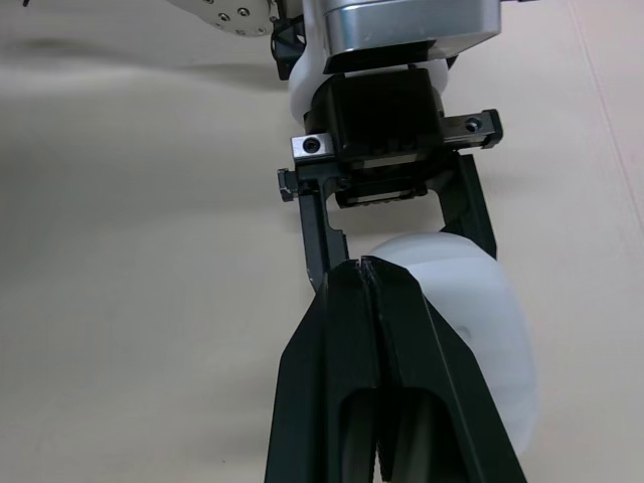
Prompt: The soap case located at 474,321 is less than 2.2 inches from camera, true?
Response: No.

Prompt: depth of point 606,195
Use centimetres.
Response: ~21.3 centimetres.

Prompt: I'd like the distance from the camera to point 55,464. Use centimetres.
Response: ~15.4 centimetres.

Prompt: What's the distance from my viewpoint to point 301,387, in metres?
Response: ~0.061 metres.

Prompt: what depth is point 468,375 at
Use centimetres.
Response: ~6.3 centimetres.

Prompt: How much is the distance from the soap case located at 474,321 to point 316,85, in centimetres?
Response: ~9.5 centimetres.

